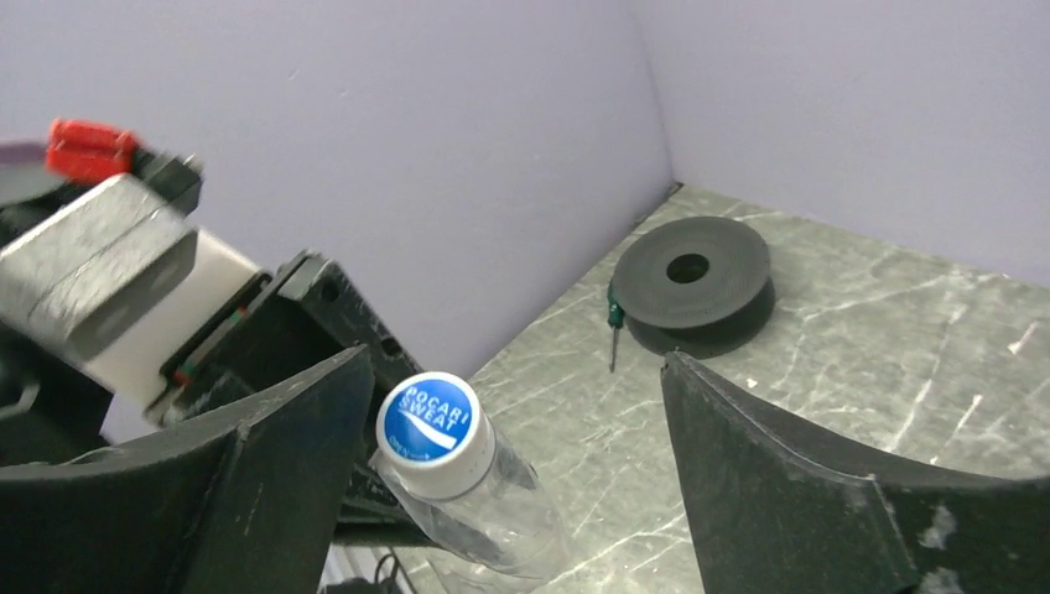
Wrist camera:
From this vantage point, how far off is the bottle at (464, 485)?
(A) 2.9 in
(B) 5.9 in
(B)
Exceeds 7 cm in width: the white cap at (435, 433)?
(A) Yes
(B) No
(B)
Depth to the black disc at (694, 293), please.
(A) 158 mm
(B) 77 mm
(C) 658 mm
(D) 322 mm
(C)
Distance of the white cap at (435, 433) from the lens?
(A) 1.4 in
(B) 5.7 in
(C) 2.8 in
(B)
